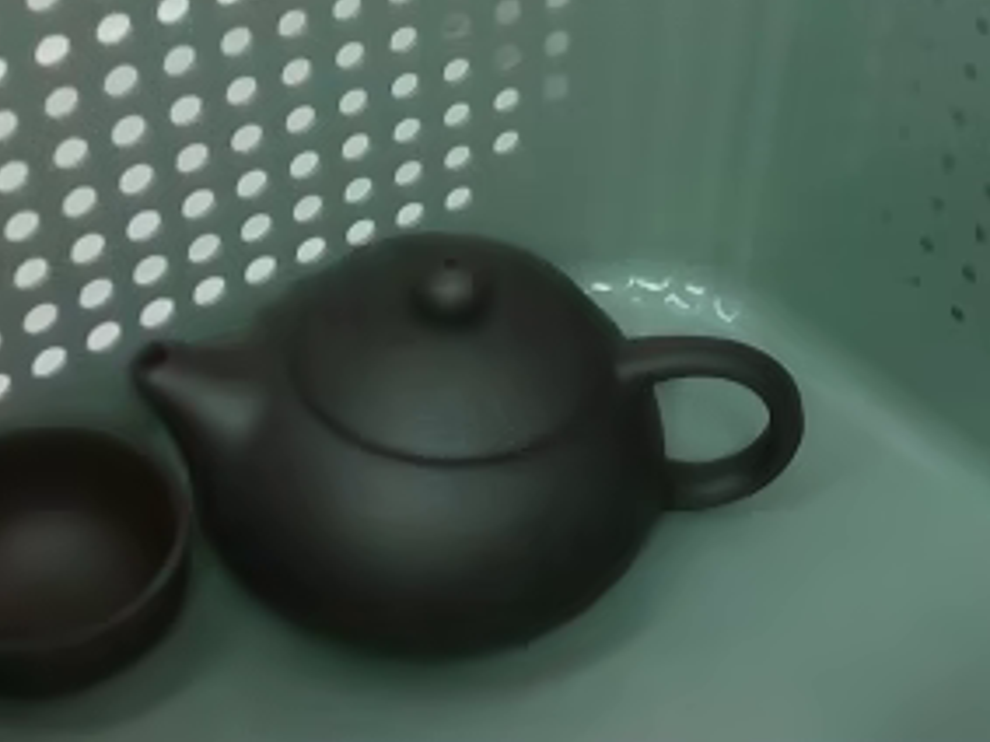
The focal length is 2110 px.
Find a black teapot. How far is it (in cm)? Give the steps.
Pixel: (435, 470)
Endpoints: (218, 550), (679, 337)
Size in pixels = √((679 − 218)² + (550 − 337)²) = 508 px
Actual size ≈ 8.7 cm
Depth = focal length × actual size / size in pixels = 2110 × 8.7 / 508 = 36.1 cm
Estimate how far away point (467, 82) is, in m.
0.391
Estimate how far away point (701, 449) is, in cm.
41.5
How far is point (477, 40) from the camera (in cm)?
38.6
